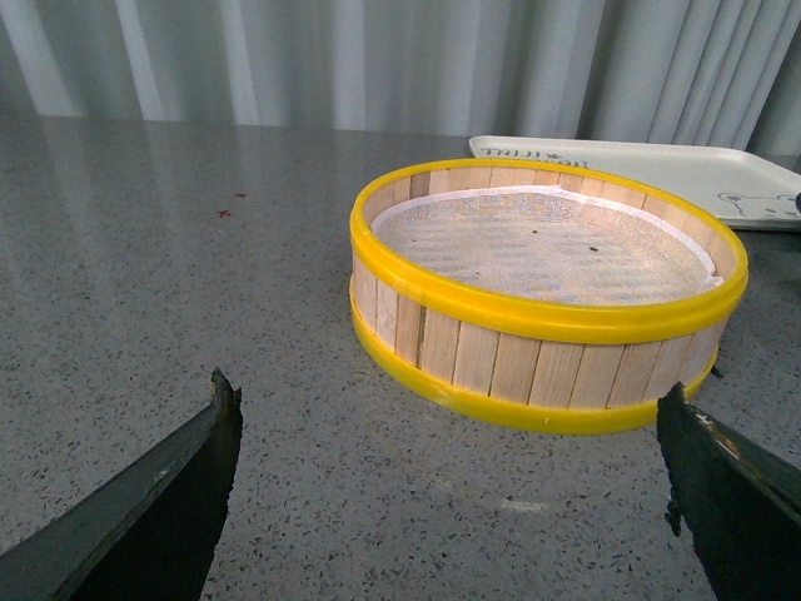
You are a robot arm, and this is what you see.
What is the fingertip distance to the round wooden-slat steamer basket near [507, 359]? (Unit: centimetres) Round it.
About 12 cm
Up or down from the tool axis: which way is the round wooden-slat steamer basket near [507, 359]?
Down
